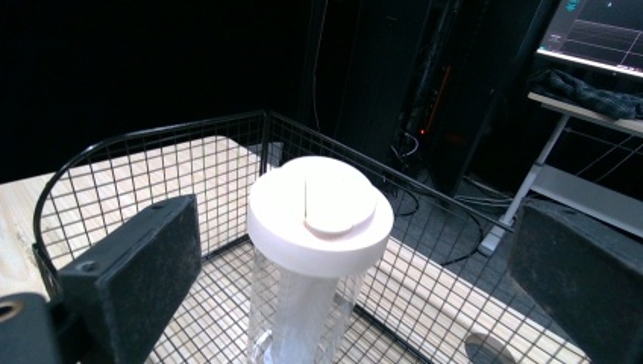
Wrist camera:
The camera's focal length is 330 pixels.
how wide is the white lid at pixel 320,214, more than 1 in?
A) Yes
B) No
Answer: A
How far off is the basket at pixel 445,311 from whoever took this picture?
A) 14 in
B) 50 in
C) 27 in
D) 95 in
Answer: A
